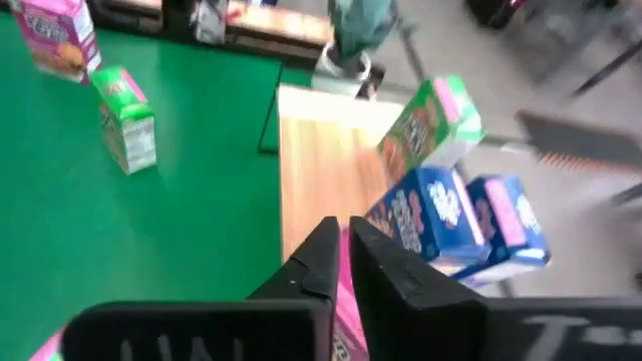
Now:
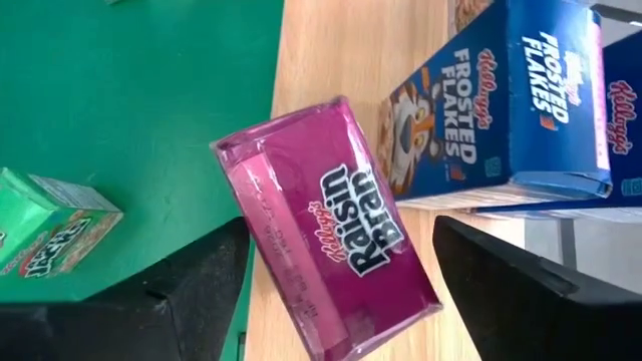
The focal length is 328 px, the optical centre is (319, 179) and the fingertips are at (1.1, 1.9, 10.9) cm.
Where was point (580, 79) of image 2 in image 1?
[458, 204]
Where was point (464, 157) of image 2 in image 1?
[415, 249]
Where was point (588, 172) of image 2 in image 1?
[474, 247]
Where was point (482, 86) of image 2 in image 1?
[415, 211]
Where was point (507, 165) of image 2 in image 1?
[436, 249]
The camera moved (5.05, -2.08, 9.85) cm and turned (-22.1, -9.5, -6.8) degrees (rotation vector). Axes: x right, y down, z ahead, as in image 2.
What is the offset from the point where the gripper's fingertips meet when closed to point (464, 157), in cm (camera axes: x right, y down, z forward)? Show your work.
Same point in image 1: (415, 249)
Lens distortion: small
Corrected for the turn = (415, 249) rotated by (22.1, 9.5, 6.8) degrees = (474, 136)
Disparity in y = 136 - 157 = -21 px
Pixels from centre = 136 - 179 = -43 px
Depth = (focal length * move down - pixels from centre * move ahead) / disparity = (328 * (-2.08) - (-43) * 9.85) / (-21) = (-682.24 - (-423.55)) / (-21) = -258.69 / (-21) = 12.3 cm
Right of the camera = (x - centre x) * depth / focal length = (464 - 319) * 12.3 / 328 = 5.4 cm
Down from the camera = (y - centre y) * depth / focal length = (157 - 179) * 12.3 / 328 = -0.8 cm
From the fingertips = (right, down, depth) - fingertips = (5.4, -0.8, 12.3) - (1.1, 1.9, 10.9) = (4.3, -2.7, 1.4) cm
Between the fingers? no
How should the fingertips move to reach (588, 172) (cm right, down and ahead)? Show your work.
Same point in image 1: (474, 247)
Lens distortion: small
Corrected for the turn = (474, 247) rotated by (22.1, 9.5, 6.8) degrees = (541, 142)
Disparity in x = 541 - 588 = -47 px
Pixels from centre = 541 - 319 = 222 px
Depth = (focal length * move right - pixels from centre * move ahead) / disparity = (328 * 5.05 - 222 * 9.85) / (-47) = (1656.4 - 2186.7) / (-47) = -530.3 / (-47) = 11.3 cm
Right of the camera = (x - centre x) * depth / focal length = (588 - 319) * 11.3 / 328 = 9.3 cm
Down from the camera = (y - centre y) * depth / focal length = (172 - 179) * 11.3 / 328 = -0.2 cm
From the fingertips = (right, down, depth) - fingertips = (9.3, -0.2, 11.3) - (1.1, 1.9, 10.9) = (8.2, -2.1, 0.4) cm
Between the fingers? no
